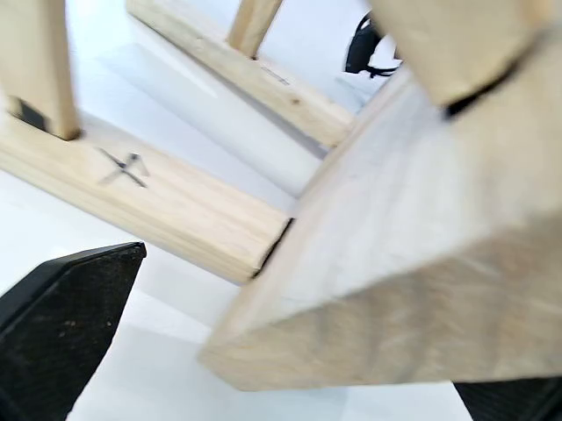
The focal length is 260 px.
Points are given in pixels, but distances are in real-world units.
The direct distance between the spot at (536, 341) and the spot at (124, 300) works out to twelve centimetres.
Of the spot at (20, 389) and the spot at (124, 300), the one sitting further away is the spot at (124, 300).
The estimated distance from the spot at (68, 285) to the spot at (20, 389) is two centimetres.
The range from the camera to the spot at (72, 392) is seven centimetres.
